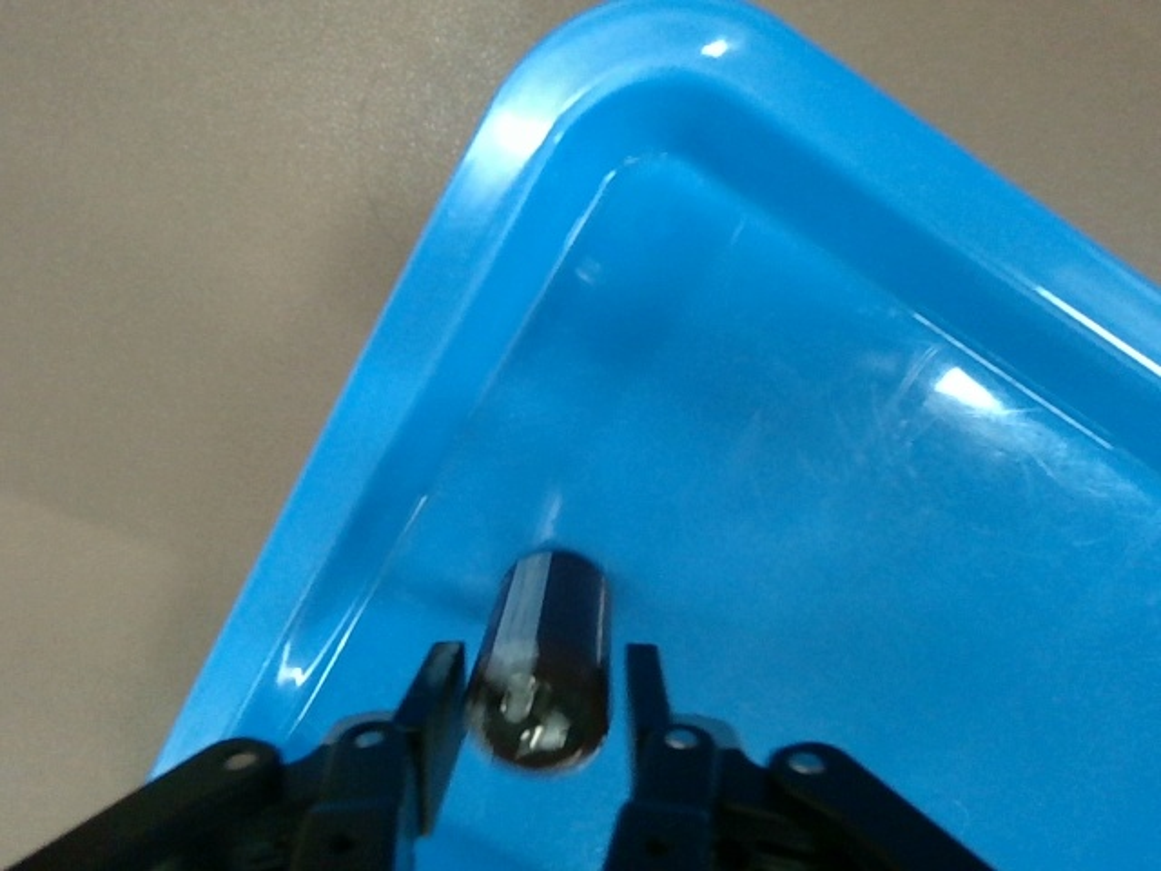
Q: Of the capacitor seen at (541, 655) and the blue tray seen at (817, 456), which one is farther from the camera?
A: The blue tray
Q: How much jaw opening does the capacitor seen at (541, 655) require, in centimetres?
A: 2.8 centimetres
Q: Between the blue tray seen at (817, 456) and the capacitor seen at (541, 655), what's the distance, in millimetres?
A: 82 millimetres
